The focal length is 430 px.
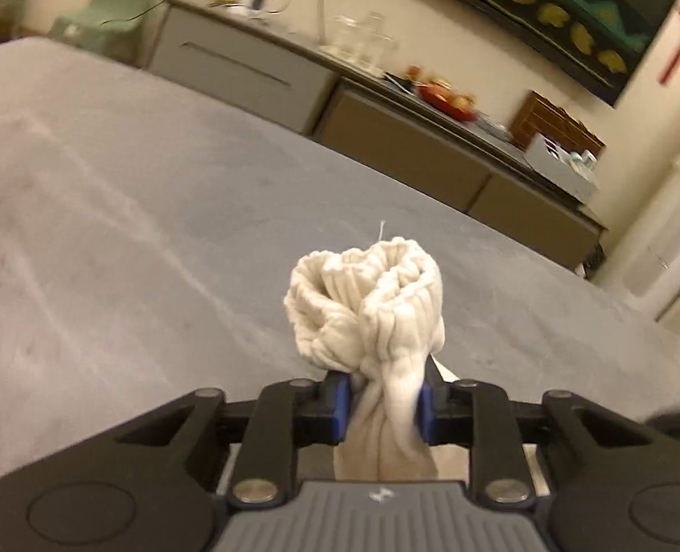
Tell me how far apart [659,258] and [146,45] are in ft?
7.443

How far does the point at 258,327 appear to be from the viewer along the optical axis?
222 mm

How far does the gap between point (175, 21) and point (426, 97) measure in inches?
34.97

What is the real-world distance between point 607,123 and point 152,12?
1.938 meters

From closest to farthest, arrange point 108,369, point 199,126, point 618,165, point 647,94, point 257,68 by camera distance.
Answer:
point 108,369
point 199,126
point 257,68
point 647,94
point 618,165

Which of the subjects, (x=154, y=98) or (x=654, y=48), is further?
(x=654, y=48)

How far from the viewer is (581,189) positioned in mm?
1306

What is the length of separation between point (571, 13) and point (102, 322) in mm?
1699

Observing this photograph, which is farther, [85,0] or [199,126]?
[85,0]

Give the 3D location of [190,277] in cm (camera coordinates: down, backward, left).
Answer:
(0.1, -22.6, 8.3)

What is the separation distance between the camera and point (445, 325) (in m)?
0.303

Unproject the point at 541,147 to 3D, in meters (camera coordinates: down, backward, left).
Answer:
(-0.440, -1.285, -0.681)

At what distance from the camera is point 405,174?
1330 millimetres

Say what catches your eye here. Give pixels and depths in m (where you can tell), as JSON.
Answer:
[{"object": "bunched cream ribbed garment", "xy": [369, 303]}, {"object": "long low sideboard", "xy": [380, 126], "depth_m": 1.254}, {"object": "grey bed cover", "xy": [152, 223], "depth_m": 0.245}]

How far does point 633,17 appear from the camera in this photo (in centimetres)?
112.4

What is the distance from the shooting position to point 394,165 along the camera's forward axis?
131.7 centimetres

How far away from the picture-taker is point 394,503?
0.192 feet

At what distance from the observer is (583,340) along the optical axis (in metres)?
0.396
